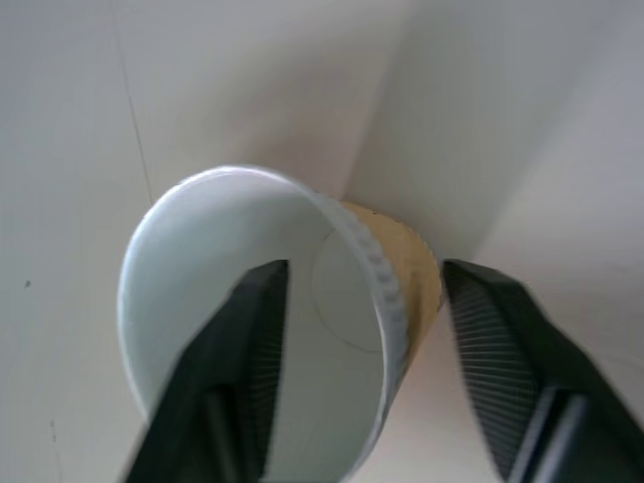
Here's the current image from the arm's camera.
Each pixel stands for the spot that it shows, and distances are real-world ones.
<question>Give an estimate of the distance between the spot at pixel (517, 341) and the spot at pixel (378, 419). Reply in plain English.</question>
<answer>The estimated distance from the spot at pixel (378, 419) to the spot at pixel (517, 341) is 3.5 centimetres.</answer>
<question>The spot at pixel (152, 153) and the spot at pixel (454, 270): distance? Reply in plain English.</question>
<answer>Straight-line distance, the spot at pixel (152, 153) to the spot at pixel (454, 270): 18.9 centimetres.</answer>
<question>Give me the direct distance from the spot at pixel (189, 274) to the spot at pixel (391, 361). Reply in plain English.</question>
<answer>The real-world distance between the spot at pixel (189, 274) and the spot at pixel (391, 361) is approximately 6.5 centimetres.</answer>
